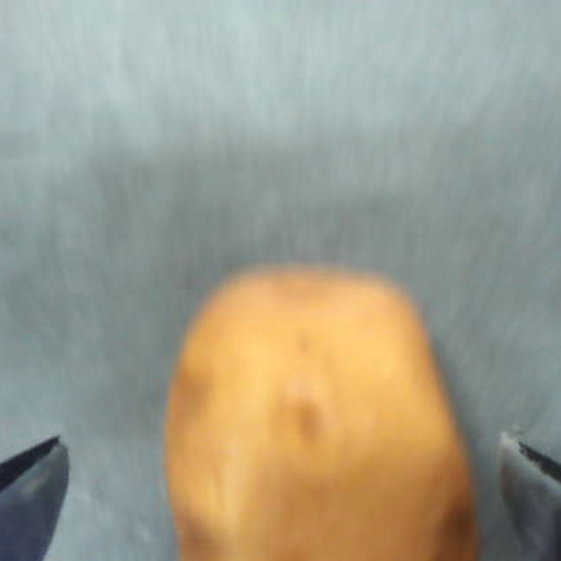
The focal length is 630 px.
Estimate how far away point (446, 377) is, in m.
0.17
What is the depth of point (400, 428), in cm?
11.6
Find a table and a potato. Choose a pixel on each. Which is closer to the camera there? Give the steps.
Table: pixel (256, 139), depth ≈ 19.1 cm
Potato: pixel (319, 460), depth ≈ 10.9 cm
Comparison: 10.9 < 19.1
Closer to the camera: potato
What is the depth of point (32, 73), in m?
0.20
